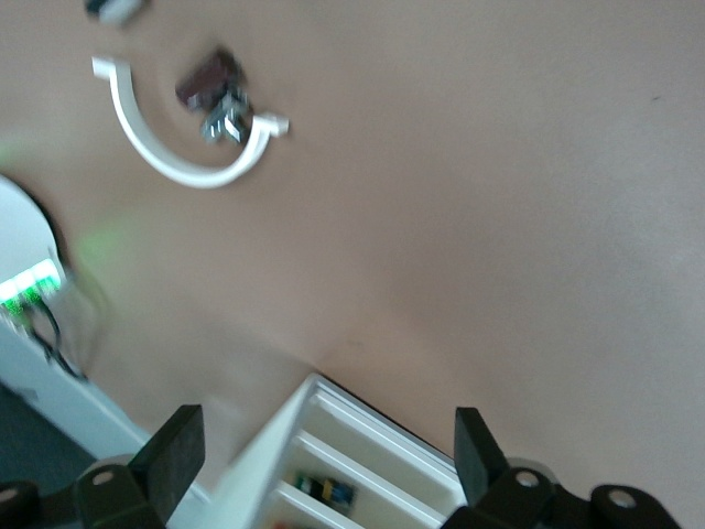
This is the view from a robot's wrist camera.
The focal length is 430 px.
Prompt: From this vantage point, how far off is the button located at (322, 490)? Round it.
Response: 53 cm.

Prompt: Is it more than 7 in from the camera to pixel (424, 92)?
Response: yep

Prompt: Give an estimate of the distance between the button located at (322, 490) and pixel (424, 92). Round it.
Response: That's roughly 47 cm.

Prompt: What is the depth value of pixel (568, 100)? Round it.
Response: It's about 34 cm away.

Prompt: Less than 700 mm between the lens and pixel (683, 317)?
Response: yep

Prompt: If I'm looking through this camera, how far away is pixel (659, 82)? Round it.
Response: Depth: 32 cm.

